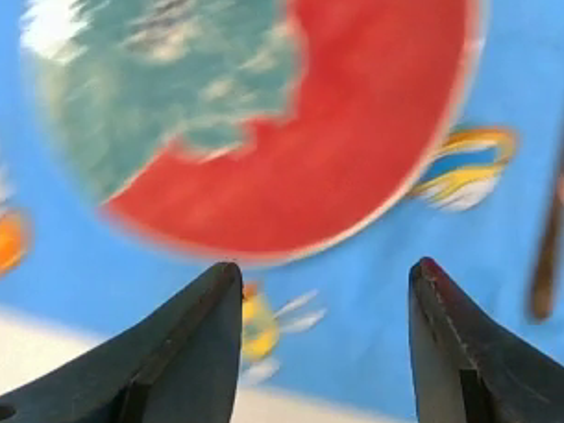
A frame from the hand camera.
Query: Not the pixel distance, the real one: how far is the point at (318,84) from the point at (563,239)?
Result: 125mm
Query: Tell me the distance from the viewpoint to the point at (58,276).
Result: 383mm
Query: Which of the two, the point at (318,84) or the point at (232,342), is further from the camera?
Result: the point at (318,84)
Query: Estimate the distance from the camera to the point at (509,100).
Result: 302mm
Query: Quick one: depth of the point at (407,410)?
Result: 323mm
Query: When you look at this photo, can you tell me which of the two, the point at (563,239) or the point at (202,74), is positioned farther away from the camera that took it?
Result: the point at (202,74)
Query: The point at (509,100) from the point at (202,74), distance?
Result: 141mm
